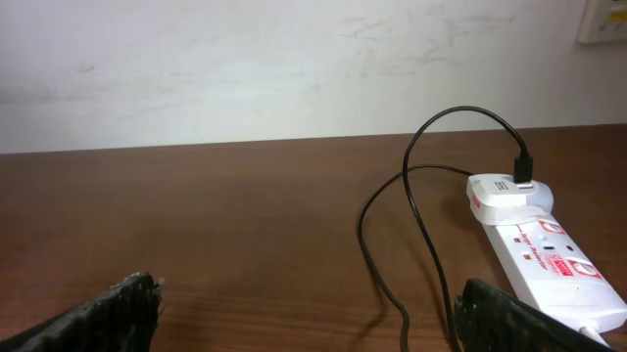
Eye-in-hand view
Input: Is the point at (534, 157) more than 30 inches from where the picture was taken?
Output: No
Input: Can you tell how far the point at (270, 286) is from the camera (inches)?
Output: 12.6 inches
Input: I'd like the distance from the camera to the point at (332, 29). Use inches.
Output: 21.4 inches
